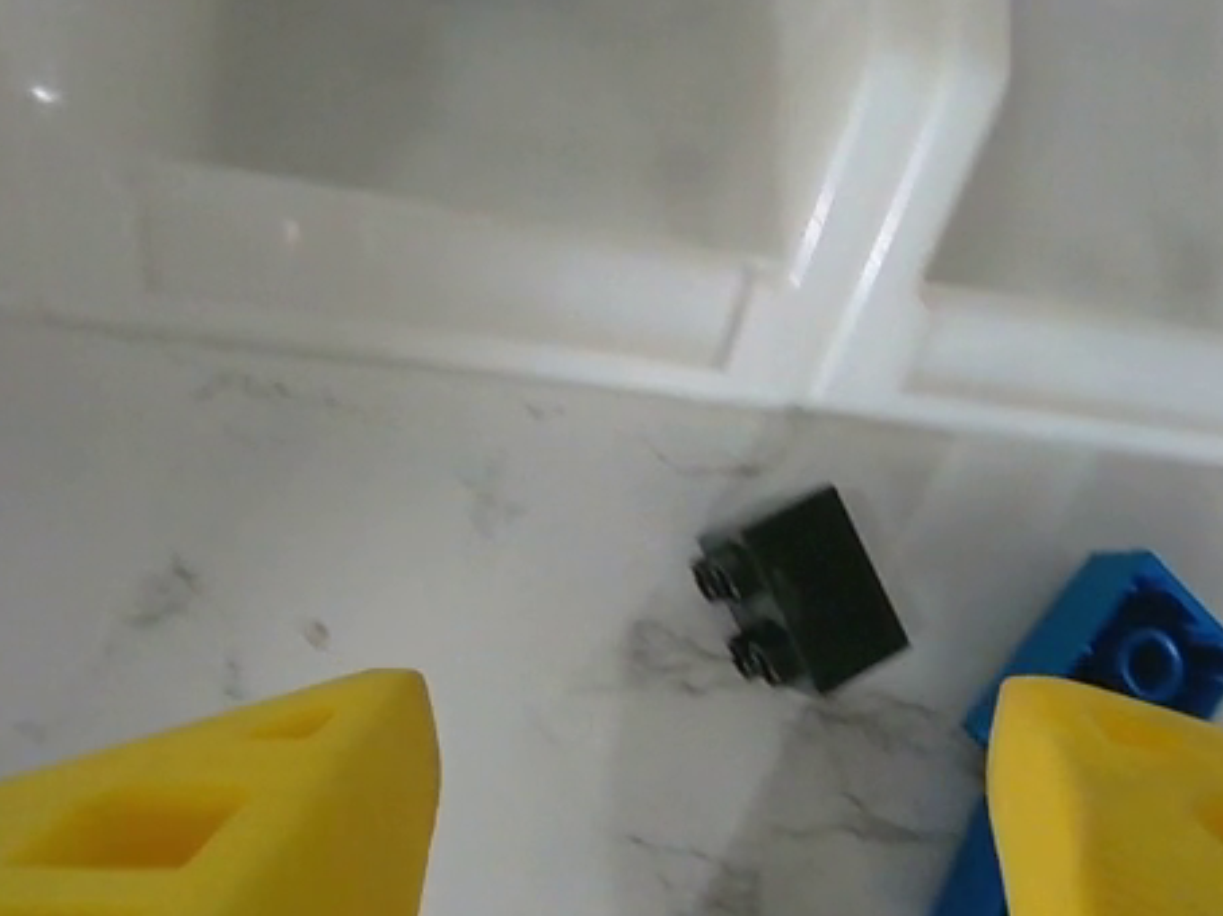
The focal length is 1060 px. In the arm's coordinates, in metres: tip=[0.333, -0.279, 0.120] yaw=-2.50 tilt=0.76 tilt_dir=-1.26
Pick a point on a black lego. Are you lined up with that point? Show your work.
Black lego: at (804, 588)
Spot straight below the gripper: (550, 661)
Error right in the image ≈ 0.037 m
Error up in the image ≈ 0.013 m
Image right, in the arm's axes = (cos(yaw), sin(yaw)) = (cos(-2.50), sin(-2.50)) = (-0.801, -0.598)
Image up, in the arm's axes = (-sin(yaw), cos(yaw)) = (0.598, -0.801)
Move = error right * image right + error up * image up = 0.037 * (-0.801, -0.598) + 0.013 * (0.598, -0.801) = (-0.022, -0.033) m
Goal = tip + move = (0.333, -0.279) + (-0.022, -0.033) = (0.311, -0.312) m
Distance to move = sqrt((-0.022)^2 + (-0.033)^2) = 0.040 m
Lined up (within 0.02 m)? 0.040 >= 0.02, so no
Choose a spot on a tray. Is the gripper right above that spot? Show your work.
Tray: at (871, 338)
Spot straight below the gripper: (550, 661)
Error right in the image ≈ 0.044 m
Error up in the image ≈ 0.054 m
Image right, in the arm's axes = (cos(yaw), sin(yaw)) = (cos(-2.50), sin(-2.50)) = (-0.801, -0.598)
Image up, in the arm's axes = (-sin(yaw), cos(yaw)) = (0.598, -0.801)
Move = error right * image right + error up * image up = 0.044 * (-0.801, -0.598) + 0.054 * (0.598, -0.801) = (-0.003, -0.070) m
Goal = tip + move = (0.333, -0.279) + (-0.003, -0.070) = (0.330, -0.349) m
Distance to move = sqrt((-0.003)^2 + (-0.070)^2) = 0.070 m
Lined up (within 0.02 m)? 0.070 >= 0.02, so no
